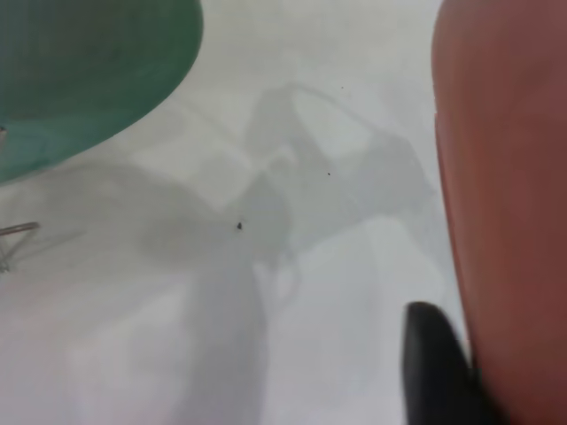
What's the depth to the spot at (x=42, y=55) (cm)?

Roughly 20.5 centimeters.

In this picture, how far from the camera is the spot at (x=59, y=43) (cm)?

Roughly 20.1 centimeters.

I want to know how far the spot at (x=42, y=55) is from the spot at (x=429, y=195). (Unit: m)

Roughly 0.412 meters.

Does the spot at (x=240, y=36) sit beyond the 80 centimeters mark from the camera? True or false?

False.

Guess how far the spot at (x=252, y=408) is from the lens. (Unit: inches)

Roughly 13.9 inches.

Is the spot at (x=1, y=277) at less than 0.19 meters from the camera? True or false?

False.

